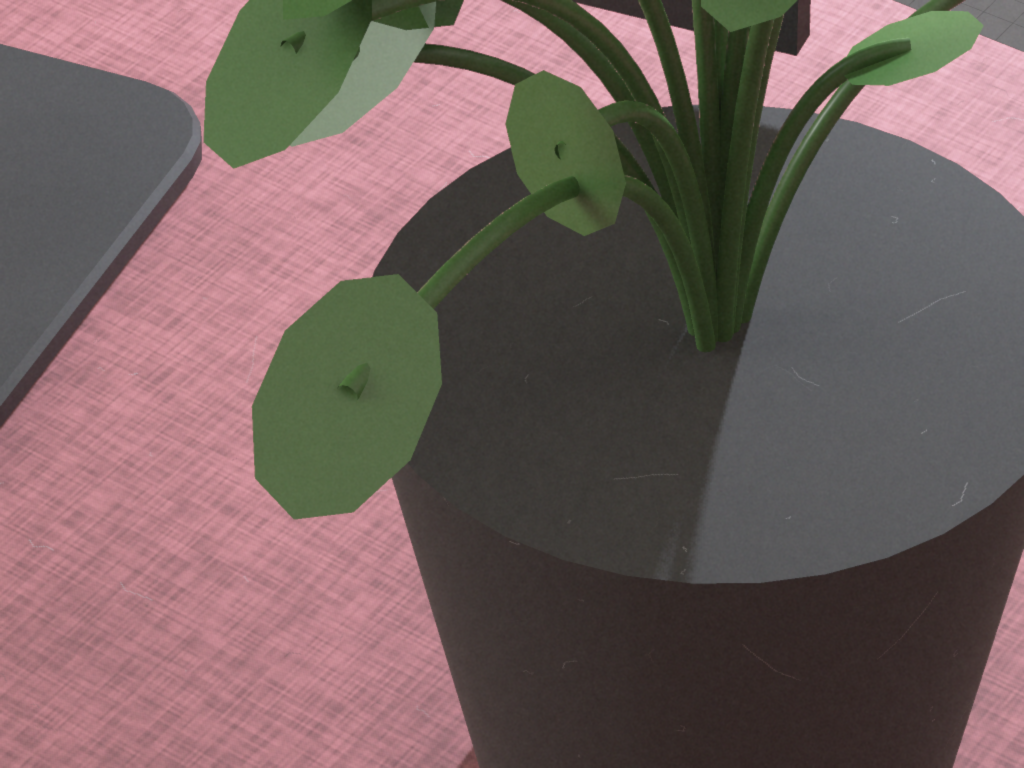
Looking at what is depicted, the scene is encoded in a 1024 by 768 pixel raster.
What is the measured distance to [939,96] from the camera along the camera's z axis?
1108 millimetres

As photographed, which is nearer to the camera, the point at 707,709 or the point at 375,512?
the point at 707,709

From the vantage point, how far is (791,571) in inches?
30.95

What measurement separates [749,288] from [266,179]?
28.1 cm

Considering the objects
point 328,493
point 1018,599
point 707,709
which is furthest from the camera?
point 1018,599

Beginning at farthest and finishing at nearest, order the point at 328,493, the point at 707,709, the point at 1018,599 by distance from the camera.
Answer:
1. the point at 1018,599
2. the point at 707,709
3. the point at 328,493

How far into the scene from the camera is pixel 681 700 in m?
0.817

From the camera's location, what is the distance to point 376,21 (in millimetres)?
760

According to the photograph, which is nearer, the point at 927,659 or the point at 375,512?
the point at 927,659

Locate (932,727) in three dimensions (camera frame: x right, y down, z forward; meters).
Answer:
(0.089, 0.072, 0.857)

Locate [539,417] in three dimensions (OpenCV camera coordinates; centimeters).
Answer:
(0.6, 0.7, 82.1)

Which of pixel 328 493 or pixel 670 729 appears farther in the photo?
pixel 670 729

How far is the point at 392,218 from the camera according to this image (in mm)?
1076

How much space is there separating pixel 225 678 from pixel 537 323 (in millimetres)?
157

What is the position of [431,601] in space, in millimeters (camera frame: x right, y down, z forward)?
(-17, 46, 864)

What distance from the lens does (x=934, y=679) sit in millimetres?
839

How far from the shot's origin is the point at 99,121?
1.094 m

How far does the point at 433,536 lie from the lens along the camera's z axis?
32.44 inches

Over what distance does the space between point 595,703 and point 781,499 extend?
6.1 centimetres

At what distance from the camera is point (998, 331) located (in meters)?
0.836

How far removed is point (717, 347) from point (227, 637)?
0.182 m

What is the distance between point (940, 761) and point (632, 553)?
0.120m

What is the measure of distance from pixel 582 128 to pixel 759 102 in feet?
0.222
